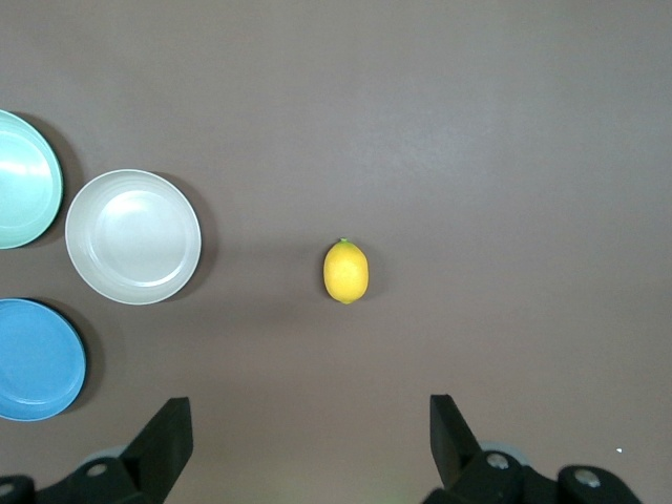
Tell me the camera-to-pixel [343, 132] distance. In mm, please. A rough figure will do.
Pixel [343, 132] sits about 585 millimeters away.
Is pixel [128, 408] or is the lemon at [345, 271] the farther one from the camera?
Pixel [128, 408].
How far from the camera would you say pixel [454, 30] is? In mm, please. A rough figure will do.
Its depth is about 563 millimeters.
